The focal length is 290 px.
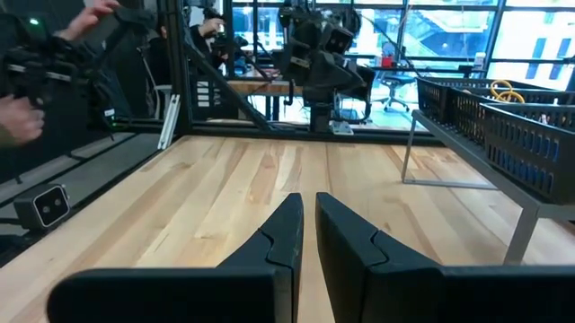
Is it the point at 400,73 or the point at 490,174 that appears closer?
the point at 490,174

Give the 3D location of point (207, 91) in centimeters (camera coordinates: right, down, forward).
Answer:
(-21.3, -19.0, 80.1)

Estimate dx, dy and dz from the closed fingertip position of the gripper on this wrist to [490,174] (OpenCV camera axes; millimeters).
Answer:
(175, -7, 154)

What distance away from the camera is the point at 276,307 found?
3.9 cm

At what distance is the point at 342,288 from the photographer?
0.075m

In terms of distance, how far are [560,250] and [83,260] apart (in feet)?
1.927

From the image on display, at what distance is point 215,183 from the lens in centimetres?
52.2

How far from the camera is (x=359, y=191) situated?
0.504 meters

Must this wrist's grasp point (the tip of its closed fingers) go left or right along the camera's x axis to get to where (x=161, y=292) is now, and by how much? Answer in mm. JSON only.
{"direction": "left", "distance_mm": 26}

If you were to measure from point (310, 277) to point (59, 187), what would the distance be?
0.351 m

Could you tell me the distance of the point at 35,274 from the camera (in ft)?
1.021

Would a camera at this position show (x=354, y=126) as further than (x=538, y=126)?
Yes

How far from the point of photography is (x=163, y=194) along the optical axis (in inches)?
18.88

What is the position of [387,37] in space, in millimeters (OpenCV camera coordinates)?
(1293, -1590, 3728)

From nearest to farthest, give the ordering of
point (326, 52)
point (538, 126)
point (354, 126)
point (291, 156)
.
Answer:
1. point (538, 126)
2. point (326, 52)
3. point (291, 156)
4. point (354, 126)

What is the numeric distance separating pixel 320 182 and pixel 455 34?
4.076 meters

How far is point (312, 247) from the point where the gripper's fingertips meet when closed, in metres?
0.273

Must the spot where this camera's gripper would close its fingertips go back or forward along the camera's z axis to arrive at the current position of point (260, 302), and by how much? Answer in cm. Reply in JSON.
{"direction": "back", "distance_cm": 7.2}

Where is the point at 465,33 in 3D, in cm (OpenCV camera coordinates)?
(224.4, -160.3, 363.5)

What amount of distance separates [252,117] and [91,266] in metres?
0.502

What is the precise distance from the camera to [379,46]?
3849 mm

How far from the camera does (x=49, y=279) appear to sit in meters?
0.305

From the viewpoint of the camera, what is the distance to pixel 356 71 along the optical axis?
1.725 ft

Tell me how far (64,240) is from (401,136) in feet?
2.295

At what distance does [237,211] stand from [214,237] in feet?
0.219

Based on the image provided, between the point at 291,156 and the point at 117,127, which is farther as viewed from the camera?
the point at 117,127

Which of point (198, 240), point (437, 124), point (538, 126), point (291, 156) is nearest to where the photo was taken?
point (538, 126)
